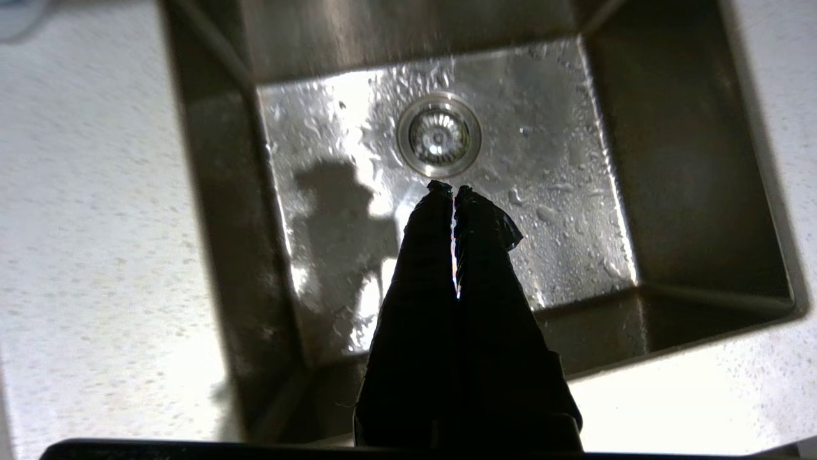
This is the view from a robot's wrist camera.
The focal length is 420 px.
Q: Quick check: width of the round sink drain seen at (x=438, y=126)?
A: 117mm
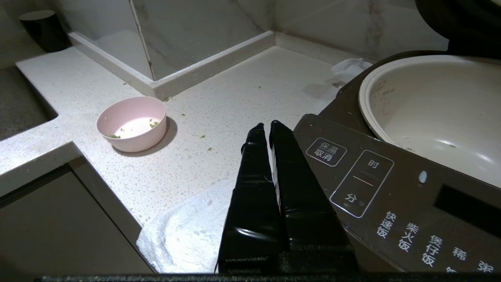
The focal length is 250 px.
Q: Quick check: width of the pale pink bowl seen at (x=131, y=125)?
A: 119mm
